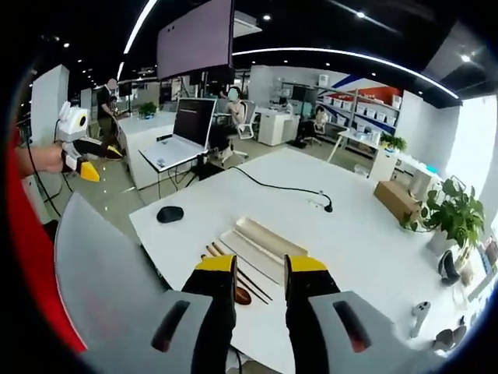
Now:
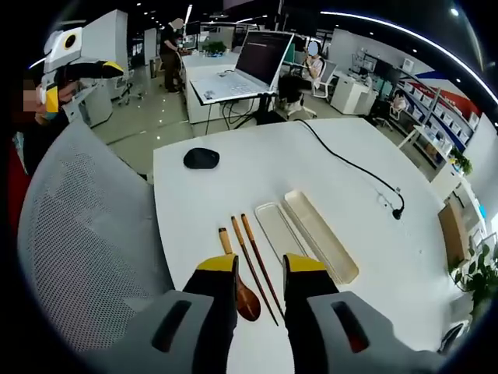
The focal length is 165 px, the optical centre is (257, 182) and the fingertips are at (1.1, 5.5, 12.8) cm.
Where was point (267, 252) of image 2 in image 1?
[240, 261]
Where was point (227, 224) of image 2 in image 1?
[205, 251]
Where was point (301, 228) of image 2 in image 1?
[256, 240]
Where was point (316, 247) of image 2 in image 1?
[271, 248]
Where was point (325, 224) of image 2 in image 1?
[272, 232]
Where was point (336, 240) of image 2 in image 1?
[284, 239]
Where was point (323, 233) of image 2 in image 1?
[272, 238]
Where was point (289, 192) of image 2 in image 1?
[238, 219]
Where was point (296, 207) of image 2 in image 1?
[247, 228]
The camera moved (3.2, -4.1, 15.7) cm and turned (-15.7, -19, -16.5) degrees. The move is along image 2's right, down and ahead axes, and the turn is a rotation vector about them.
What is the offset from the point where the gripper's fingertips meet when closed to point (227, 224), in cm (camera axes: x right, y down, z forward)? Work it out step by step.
In image 1: (205, 251)
Lens distortion: too large to triangulate
Estimated depth ≈ 32.4 cm
Right of the camera ≈ -6.1 cm
Down from the camera ≈ 8.5 cm
From the fingertips = (right, down, depth) - fingertips = (-6.1, 8.5, 32.4) - (1.1, 5.5, 12.8) = (-7.2, 3.0, 19.6) cm
Would closing now pinch that exact spot? no
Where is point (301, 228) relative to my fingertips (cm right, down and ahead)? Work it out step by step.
In image 1: (256, 240)
Lens distortion: small
Without the rotation = (256, 240) rotated by (15.7, 19, 16.5) degrees = (301, 199)
Disparity in y = 199 - 228 = -29 px
Pixels from centre = 199 - 182 = 17 px
Depth = (focal length · move down - pixels from centre · move ahead) / disparity = (165 · (-4.1) - 17 · 15.7) / (-29) = (-676.5 - 266.9) / (-29) = -943.4 / (-29) = 32.5 cm
Right of the camera ≈ 9.1 cm
Down from the camera ≈ 9.7 cm
From the fingertips = (right, down, depth) - fingertips = (9.1, 9.7, 32.5) - (1.1, 5.5, 12.8) = (8.0, 4.2, 19.7) cm
Would closing now pinch that exact spot? no
